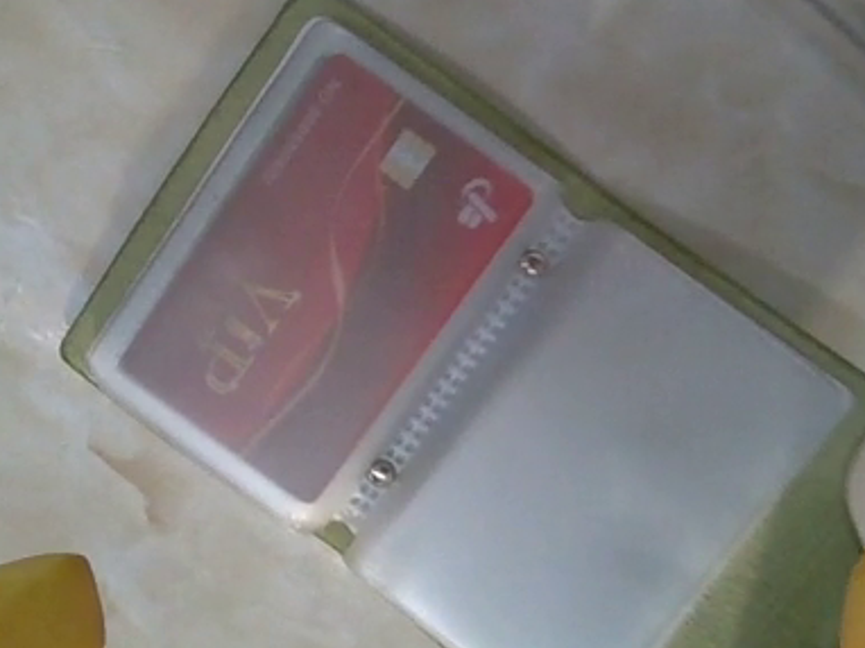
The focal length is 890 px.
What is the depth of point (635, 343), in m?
0.189
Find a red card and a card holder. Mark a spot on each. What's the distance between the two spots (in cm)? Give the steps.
Red card: at (322, 291), depth ≈ 19.4 cm
Card holder: at (651, 461), depth ≈ 19.0 cm
Offset across the image ≈ 7.9 cm
Depth offset = 19.4 - 19.0 = 0.4 cm
Total distance = √(offset across the image² + depth offset²) = √(7.9² + 0.4²) = 7.9 cm
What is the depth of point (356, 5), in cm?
19.9
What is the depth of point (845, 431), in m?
0.187
